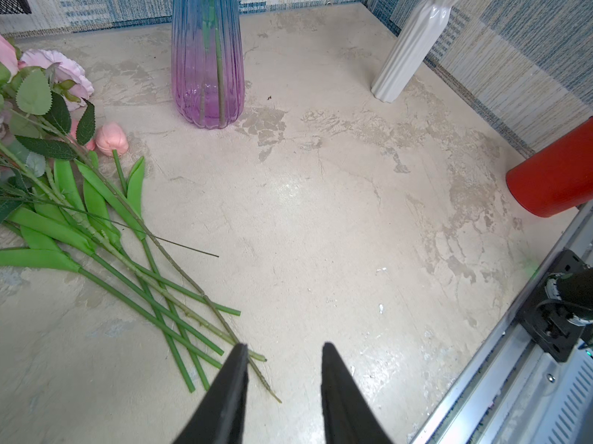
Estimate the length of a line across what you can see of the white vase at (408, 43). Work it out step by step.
True span ~ 5.6 cm
Opposite edges: (398, 36), (425, 55)
Span in pixels = sqrt((425 - 398)**2 + (55 - 36)**2) = 33 px
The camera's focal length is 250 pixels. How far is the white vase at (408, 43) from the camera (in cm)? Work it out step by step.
Distance = focal length * true span / span in pixels = 250 * 5.6 / 33 = 42.4 cm
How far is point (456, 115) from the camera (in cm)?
56.0
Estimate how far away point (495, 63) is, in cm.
57.6
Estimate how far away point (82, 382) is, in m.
0.226
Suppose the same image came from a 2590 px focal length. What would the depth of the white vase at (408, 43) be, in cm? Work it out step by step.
Distance = focal length * true span / span in pixels = 2590 * 5.6 / 33 = 439.5 cm
